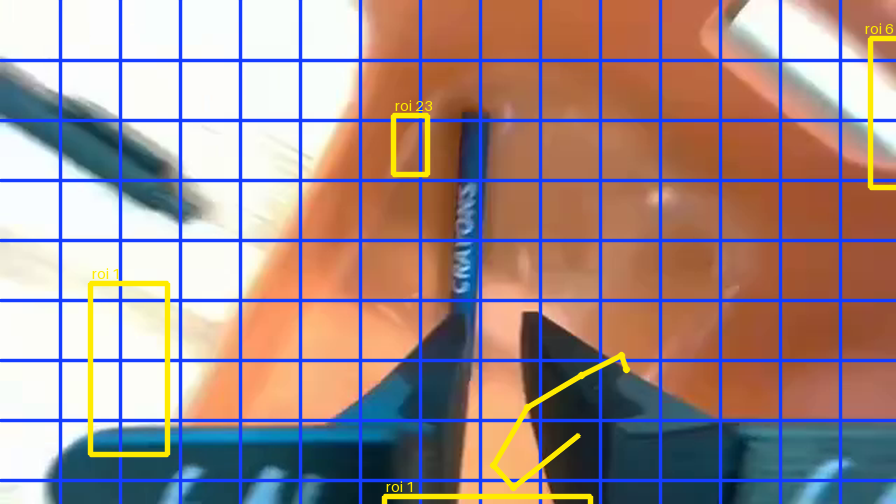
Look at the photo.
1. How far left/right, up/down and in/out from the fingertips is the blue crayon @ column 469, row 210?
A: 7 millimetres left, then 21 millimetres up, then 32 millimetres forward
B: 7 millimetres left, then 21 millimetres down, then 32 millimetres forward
A
